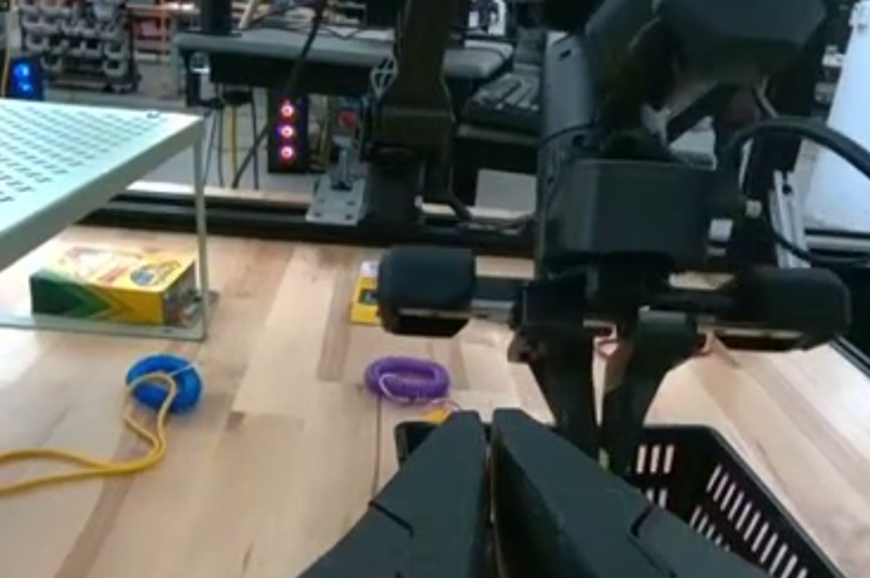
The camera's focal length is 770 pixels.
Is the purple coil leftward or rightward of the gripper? left
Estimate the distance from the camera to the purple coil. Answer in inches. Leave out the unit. 20
